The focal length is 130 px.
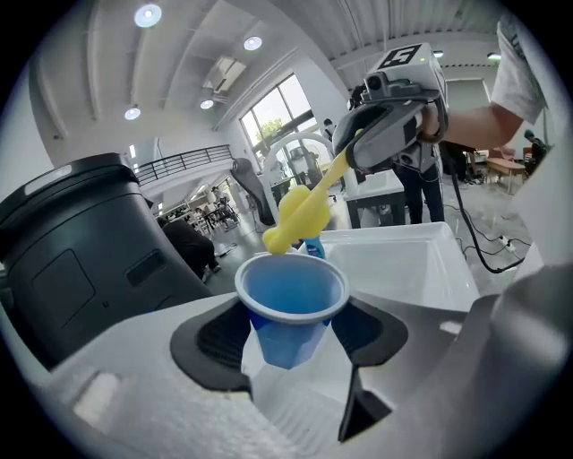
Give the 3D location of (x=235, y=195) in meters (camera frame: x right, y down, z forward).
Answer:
(-1.977, -1.130, 4.828)

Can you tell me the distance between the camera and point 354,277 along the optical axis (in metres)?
0.339

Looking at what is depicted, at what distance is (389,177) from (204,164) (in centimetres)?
607.1

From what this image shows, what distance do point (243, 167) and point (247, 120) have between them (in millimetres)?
5226

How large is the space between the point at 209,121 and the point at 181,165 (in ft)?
7.559

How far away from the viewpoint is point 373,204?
0.846 m

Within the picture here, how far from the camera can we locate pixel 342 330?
85mm

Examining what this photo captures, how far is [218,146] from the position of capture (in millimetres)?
5041

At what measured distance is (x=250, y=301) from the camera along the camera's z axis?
7.7 cm

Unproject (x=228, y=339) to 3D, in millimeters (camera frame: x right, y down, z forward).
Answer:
(-42, 80, 74)

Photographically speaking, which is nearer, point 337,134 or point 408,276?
point 337,134

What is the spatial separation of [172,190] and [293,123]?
16.691 ft

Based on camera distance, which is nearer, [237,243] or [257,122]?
[237,243]

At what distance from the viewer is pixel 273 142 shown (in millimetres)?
4801

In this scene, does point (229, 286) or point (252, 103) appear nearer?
point (229, 286)

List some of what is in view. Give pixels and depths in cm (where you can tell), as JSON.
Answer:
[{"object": "cup", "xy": [290, 300]}, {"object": "brush", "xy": [301, 215], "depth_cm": 8.8}]

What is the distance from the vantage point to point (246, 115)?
15.058ft

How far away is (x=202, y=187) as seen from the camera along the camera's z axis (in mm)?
5099
